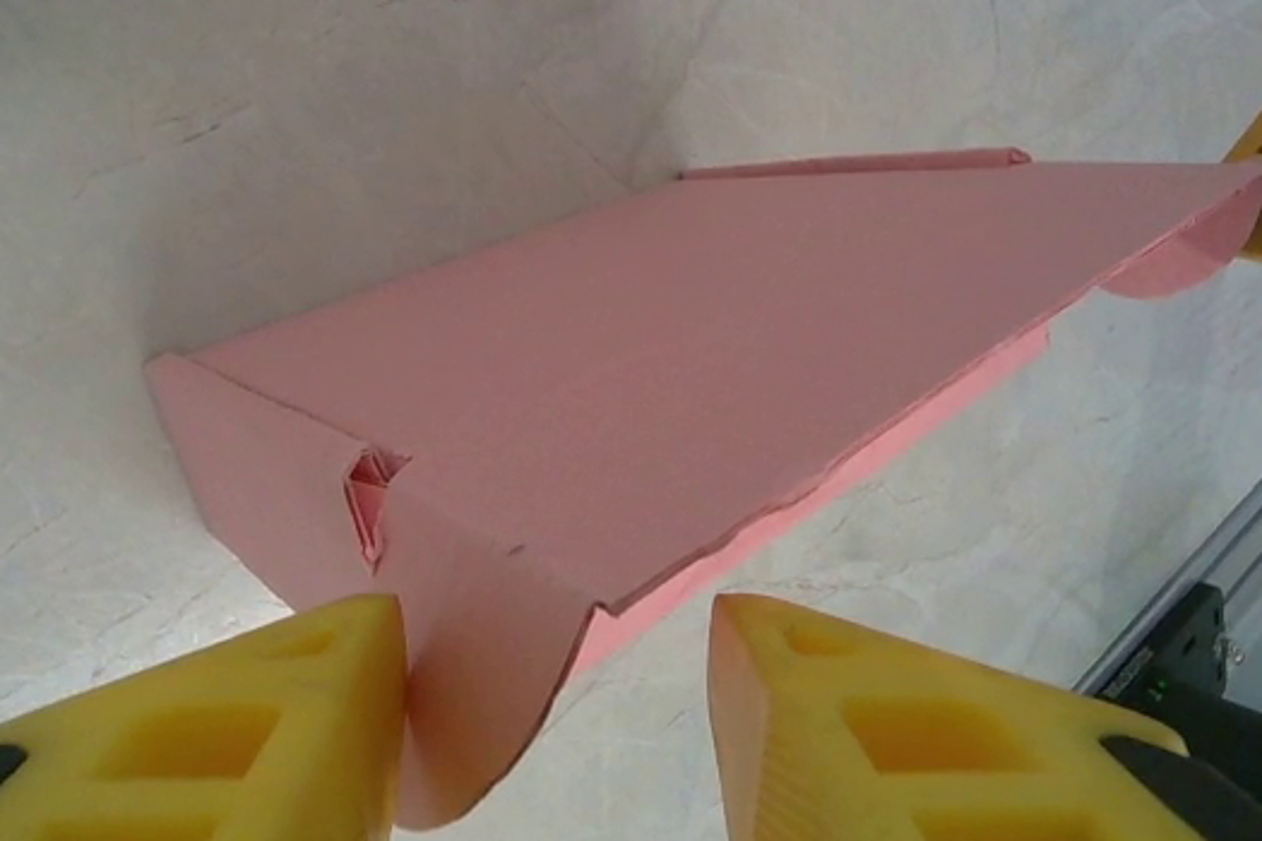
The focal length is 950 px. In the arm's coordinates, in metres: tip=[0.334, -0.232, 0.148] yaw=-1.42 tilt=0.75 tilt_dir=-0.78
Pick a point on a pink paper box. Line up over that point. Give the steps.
Pink paper box: pixel (539, 436)
Going straight down, the gripper lands at: (303, 507)
Gap right in the image ≈ 0.009 m
Gap up in the image ≈ 0.018 m
Image right, in the arm's axes = (cos(yaw), sin(yaw)) = (cos(-1.42), sin(-1.42)) = (0.150, -0.989)
Image up, in the arm's axes = (-sin(yaw), cos(yaw)) = (0.989, 0.150)
Move = gap right × image right + gap up × image up = 0.009 × (0.150, -0.989) + 0.018 × (0.989, 0.150) = (0.019, -0.006) m
Goal = tip + move = (0.334, -0.232) + (0.019, -0.006) = (0.353, -0.238) m
Length of the move = √(0.019² + (-0.006)²) = 0.01992 m
Lined up to begin with (within 0.02 m)? 0.01992 < 0.02, so yes
